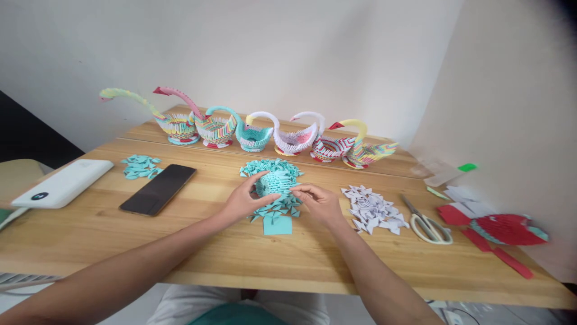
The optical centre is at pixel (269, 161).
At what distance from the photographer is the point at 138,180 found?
0.35 metres

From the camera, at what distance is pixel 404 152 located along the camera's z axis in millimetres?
718

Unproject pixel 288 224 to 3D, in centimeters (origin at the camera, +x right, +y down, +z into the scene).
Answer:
(4.4, 18.8, 32.0)

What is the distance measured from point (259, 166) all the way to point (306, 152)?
0.23 meters

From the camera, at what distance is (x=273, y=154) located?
51.2 cm

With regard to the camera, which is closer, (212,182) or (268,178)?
(268,178)

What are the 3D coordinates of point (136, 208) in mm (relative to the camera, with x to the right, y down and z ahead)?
(-343, 160, 364)

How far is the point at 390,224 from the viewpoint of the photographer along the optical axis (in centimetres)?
35.9

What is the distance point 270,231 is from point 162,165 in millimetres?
369

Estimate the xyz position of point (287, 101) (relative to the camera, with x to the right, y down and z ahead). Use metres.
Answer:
(0.090, -0.403, 0.710)

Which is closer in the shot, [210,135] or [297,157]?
[210,135]

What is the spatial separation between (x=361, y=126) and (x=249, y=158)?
0.37m

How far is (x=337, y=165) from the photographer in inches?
21.24

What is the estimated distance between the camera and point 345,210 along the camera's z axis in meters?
0.38

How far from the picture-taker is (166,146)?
468 mm

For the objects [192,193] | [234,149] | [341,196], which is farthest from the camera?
[234,149]

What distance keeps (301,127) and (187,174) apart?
1.820 feet

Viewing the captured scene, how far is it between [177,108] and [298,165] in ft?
2.17

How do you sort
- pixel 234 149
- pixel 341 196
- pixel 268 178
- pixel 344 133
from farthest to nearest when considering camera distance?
pixel 344 133
pixel 234 149
pixel 341 196
pixel 268 178

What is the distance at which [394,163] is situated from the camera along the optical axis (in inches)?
24.67

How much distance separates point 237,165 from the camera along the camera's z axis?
0.44 metres

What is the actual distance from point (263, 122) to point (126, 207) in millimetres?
595
